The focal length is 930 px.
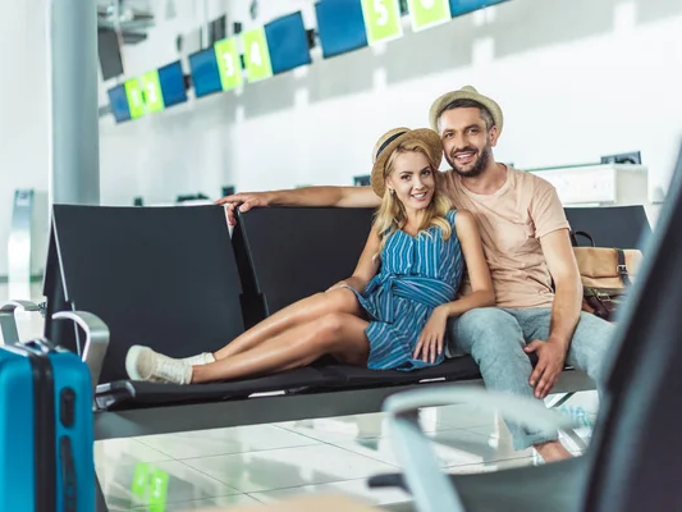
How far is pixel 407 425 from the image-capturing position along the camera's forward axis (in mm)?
1291

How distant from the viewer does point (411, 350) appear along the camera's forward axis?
2.96 meters

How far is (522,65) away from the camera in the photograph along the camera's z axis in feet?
22.2

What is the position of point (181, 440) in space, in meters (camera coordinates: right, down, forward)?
(-0.68, 0.79, 3.97)

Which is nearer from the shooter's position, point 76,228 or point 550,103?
point 76,228

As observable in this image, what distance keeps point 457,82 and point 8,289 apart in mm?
5491

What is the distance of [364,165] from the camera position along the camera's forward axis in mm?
8706

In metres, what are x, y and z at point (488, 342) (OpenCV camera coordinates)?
(0.45, 0.26, 2.85)

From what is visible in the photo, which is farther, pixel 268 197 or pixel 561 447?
pixel 268 197

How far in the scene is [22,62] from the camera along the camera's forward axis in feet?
33.0

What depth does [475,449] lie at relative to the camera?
3680 mm

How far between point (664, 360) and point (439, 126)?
248 centimetres

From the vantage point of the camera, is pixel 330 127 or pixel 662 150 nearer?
pixel 662 150

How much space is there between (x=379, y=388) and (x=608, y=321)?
0.89m

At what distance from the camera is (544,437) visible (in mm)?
2528

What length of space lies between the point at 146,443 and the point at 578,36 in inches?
160

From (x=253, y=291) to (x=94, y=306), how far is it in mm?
613

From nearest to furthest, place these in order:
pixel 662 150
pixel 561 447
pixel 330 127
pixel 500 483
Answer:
pixel 500 483, pixel 561 447, pixel 662 150, pixel 330 127

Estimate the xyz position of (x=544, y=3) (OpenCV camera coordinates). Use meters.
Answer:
(1.43, -1.78, 6.56)

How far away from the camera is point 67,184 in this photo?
7.93m

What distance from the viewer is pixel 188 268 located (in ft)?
10.4

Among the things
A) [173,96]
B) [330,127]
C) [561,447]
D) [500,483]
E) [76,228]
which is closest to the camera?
[500,483]

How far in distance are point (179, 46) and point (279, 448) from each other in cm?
975
